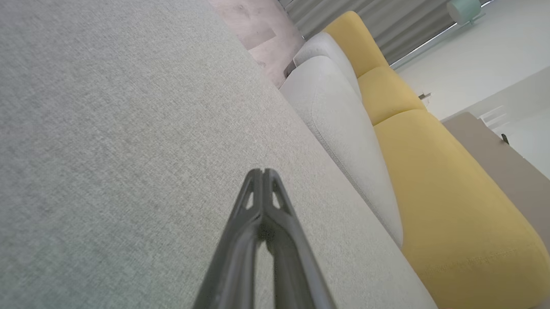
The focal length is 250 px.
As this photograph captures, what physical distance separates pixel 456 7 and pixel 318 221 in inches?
127.65

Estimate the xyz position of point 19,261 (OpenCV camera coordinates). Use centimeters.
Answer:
(-10.2, 4.3, 8.9)

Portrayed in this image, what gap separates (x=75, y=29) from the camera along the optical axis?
0.15 m

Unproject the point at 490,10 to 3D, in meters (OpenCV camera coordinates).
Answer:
(2.338, -1.568, 2.726)

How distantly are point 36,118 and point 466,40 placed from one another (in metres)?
3.33

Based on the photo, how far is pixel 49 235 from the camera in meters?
0.10

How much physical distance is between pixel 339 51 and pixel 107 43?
2.23 metres

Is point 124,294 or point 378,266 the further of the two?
point 378,266

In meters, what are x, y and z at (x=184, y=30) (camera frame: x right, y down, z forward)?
(-0.096, -0.132, 0.258)

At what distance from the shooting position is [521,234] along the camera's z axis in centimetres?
69.6

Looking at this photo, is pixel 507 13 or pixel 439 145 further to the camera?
pixel 507 13

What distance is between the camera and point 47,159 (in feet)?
0.36

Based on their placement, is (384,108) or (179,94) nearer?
(179,94)

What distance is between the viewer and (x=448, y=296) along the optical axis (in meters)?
0.77

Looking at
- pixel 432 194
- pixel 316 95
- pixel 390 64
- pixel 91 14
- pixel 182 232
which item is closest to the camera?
pixel 182 232

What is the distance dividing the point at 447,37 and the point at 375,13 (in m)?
0.87

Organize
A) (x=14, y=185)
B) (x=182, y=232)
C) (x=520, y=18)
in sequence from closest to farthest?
(x=14, y=185) → (x=182, y=232) → (x=520, y=18)

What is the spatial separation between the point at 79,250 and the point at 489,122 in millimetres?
2185

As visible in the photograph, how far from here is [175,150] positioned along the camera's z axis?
16.9 centimetres

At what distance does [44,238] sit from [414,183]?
45.66 inches

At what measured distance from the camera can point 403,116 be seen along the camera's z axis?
155.7 centimetres

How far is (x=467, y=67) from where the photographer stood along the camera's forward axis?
6.907 ft

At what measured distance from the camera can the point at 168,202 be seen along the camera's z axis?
0.486 ft
